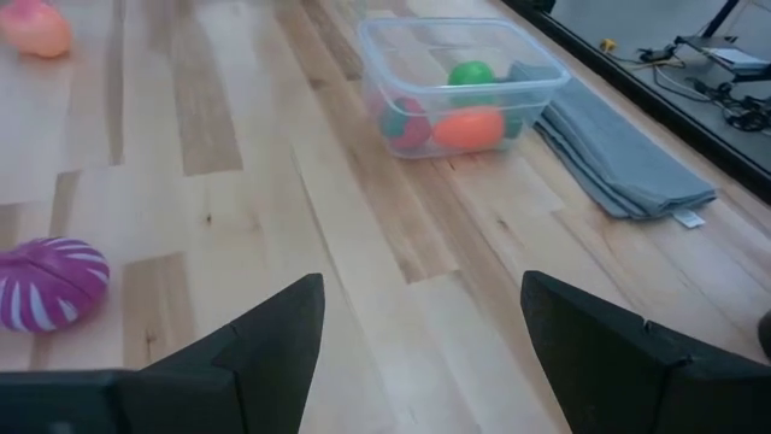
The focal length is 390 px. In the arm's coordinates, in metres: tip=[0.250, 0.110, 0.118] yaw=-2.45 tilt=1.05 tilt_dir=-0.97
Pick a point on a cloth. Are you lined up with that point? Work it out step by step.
Cloth: pixel (633, 179)
Going straight down, the gripper lands at: (365, 413)
Gap right in the picture ≈ 0.248 m
Gap up in the picture ≈ 0.214 m
Picture right, in the arm's axes = (cos(yaw), sin(yaw)) = (cos(-2.45), sin(-2.45)) = (-0.770, -0.638)
Picture up, in the arm's axes = (-sin(yaw), cos(yaw)) = (0.638, -0.770)
Move = gap right * picture right + gap up * picture up = 0.248 * (-0.770, -0.638) + 0.214 * (0.638, -0.770) = (-0.054, -0.323) m
Target = tip + move = (0.250, 0.110) + (-0.054, -0.323) = (0.196, -0.213) m
Length of the move = sqrt((-0.054)^2 + (-0.323)^2) = 0.327 m
Lined up (within 0.02 m)? 0.327 >= 0.02, so no
